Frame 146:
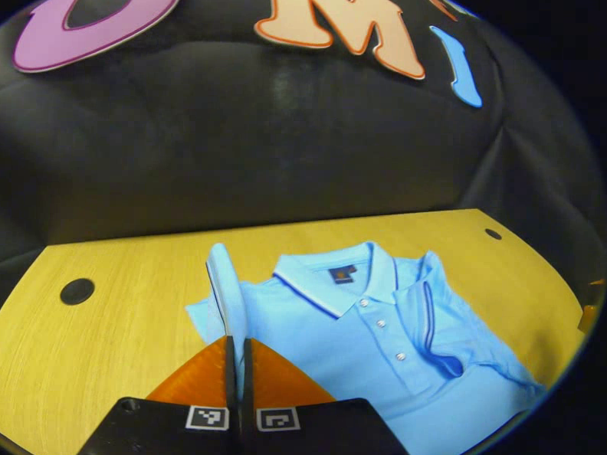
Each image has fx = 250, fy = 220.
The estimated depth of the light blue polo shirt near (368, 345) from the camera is 20 cm.
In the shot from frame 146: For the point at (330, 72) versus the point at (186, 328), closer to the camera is the point at (186, 328).
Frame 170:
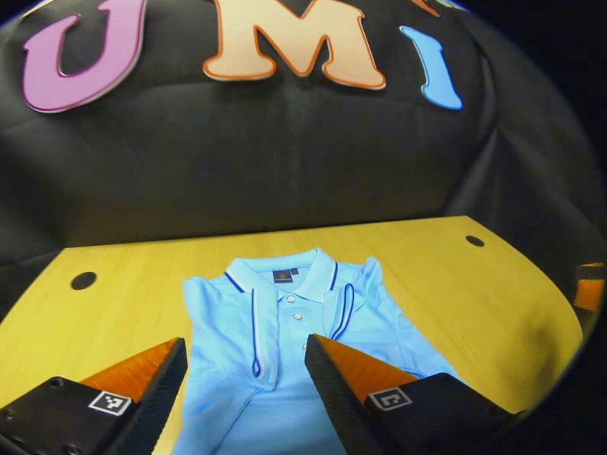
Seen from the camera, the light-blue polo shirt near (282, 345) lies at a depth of 22 cm.
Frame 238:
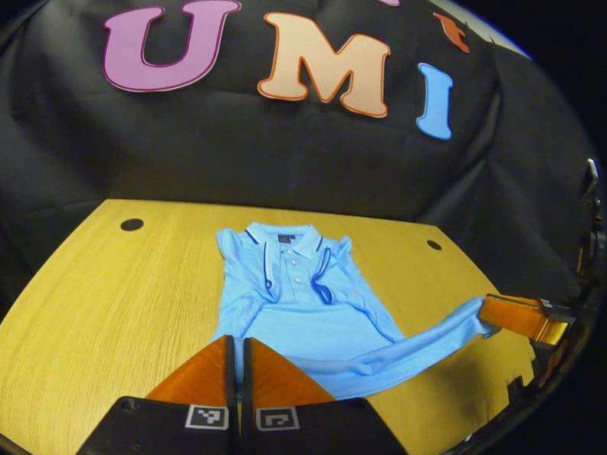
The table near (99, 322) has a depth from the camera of 22 cm.
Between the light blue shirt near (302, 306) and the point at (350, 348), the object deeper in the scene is the light blue shirt near (302, 306).
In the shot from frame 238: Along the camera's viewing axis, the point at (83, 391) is 12 cm out.
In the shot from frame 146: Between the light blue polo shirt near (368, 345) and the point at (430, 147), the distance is 43 cm.
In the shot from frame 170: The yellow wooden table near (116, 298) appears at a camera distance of 25 cm.
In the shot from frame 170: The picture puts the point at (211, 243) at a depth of 42 cm.
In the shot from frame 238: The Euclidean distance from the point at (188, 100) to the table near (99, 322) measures 50 cm.
